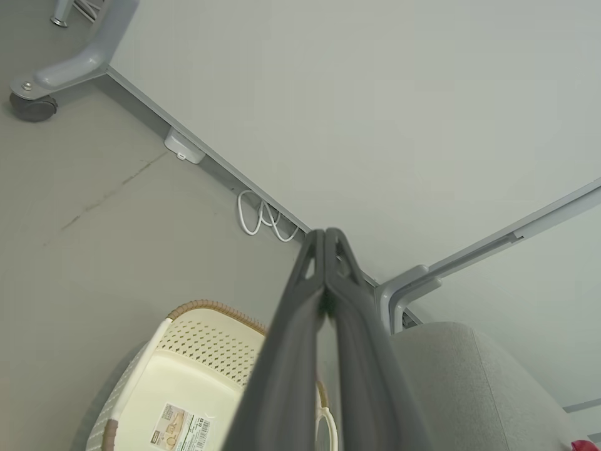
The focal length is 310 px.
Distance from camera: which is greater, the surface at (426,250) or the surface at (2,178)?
surface at (426,250)
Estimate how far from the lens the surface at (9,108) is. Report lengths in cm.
56.1
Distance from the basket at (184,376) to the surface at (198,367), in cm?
2.4
